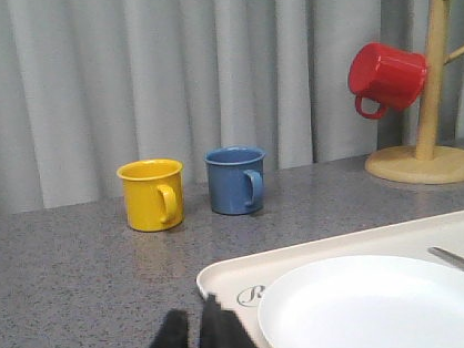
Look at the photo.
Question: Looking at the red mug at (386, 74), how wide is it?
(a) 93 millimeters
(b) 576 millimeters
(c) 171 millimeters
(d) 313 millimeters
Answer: (a)

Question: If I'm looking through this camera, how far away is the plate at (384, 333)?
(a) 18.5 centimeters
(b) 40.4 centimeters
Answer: (b)

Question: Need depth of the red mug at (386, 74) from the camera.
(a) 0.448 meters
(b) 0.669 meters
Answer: (b)

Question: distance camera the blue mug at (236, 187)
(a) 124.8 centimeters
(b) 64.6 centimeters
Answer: (b)

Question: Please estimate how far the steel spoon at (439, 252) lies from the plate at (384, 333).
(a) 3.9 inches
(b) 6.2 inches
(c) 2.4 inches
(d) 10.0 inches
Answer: (b)

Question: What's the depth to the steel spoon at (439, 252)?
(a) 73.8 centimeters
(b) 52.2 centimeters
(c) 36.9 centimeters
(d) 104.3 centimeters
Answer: (b)

